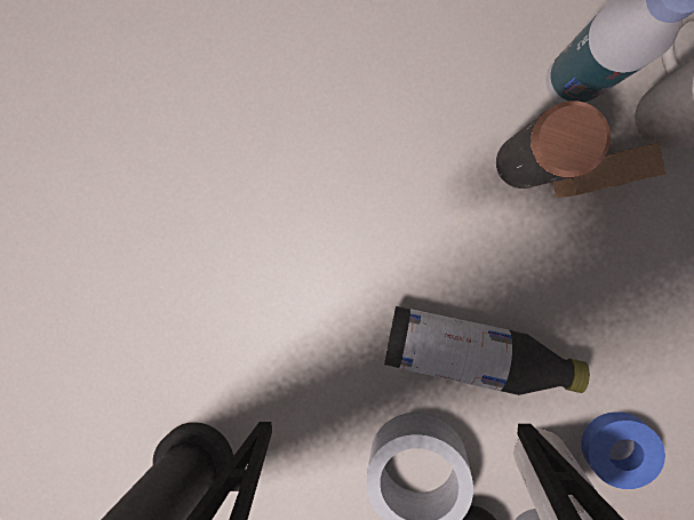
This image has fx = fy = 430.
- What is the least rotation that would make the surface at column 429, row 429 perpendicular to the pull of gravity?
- ~90°
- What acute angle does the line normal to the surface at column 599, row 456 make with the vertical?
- ~0°
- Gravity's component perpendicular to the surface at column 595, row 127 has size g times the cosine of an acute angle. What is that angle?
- ~0°
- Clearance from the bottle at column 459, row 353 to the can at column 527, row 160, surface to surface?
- ~0.14 metres
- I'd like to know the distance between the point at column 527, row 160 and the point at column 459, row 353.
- ~0.18 metres
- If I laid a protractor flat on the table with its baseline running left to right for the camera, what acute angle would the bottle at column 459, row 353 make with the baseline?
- ~11°
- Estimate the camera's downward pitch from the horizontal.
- ~80°
